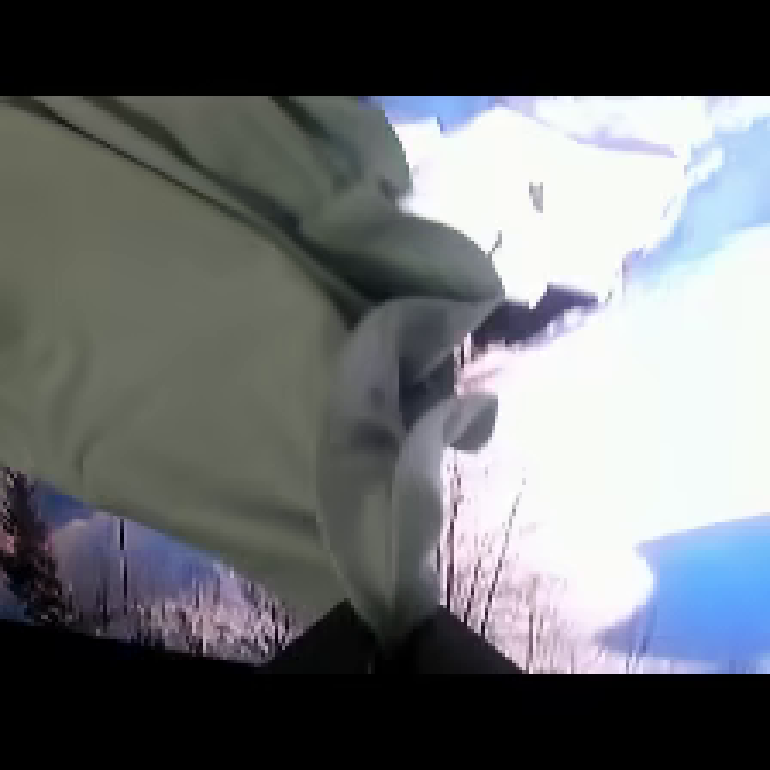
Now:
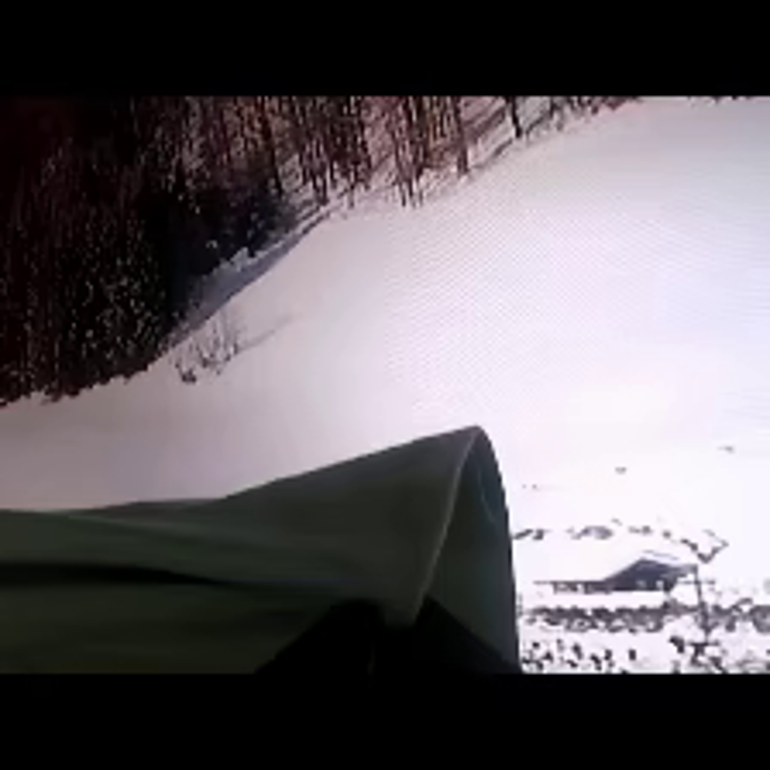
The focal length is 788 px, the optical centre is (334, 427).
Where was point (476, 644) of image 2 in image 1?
on the gripper
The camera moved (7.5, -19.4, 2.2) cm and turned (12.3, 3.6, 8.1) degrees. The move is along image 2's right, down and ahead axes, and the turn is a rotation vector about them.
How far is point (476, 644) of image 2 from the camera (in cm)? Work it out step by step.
Match in image 1: it moves with the camera, so can't triangulate
Depth: about 12.4 cm
